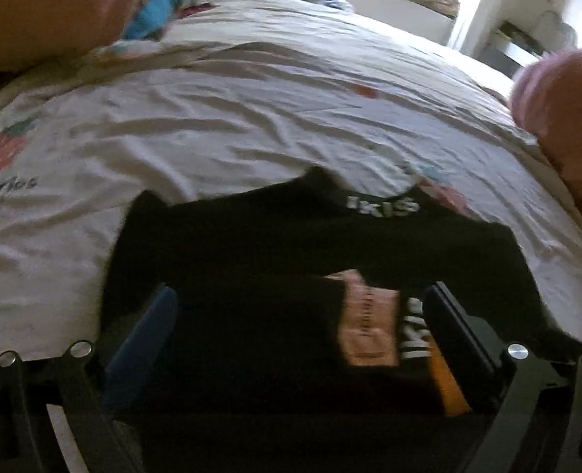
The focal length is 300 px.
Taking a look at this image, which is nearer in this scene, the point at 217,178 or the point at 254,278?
the point at 254,278

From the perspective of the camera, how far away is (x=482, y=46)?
2.065m

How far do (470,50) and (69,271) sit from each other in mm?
3135

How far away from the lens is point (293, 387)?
0.176 meters

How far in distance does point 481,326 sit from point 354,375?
0.402 ft

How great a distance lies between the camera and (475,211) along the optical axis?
35.8 centimetres

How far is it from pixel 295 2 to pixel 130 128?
1.294 metres

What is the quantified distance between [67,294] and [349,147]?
1.161ft

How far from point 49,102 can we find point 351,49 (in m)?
0.760

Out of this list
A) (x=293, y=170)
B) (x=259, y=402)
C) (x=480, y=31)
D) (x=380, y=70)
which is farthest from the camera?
(x=480, y=31)

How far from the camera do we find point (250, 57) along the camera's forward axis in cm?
46.8

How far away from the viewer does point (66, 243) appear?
8.08 inches

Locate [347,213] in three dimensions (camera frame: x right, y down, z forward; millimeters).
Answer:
(54, -21, 289)

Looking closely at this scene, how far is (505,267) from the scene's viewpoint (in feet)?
0.928

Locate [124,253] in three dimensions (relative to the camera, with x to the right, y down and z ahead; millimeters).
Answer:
(-130, 16, 213)

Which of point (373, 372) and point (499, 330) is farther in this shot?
point (499, 330)

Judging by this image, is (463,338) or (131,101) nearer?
(463,338)

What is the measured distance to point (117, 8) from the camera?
330mm

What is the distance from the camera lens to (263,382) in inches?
6.90

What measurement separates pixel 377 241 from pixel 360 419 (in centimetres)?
16.4

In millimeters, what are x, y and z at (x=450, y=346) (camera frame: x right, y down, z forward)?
(54, 39, 90)

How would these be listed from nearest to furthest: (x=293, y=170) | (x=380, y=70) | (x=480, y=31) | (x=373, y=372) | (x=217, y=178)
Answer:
(x=373, y=372) → (x=217, y=178) → (x=293, y=170) → (x=380, y=70) → (x=480, y=31)

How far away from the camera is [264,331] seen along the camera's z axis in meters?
0.200
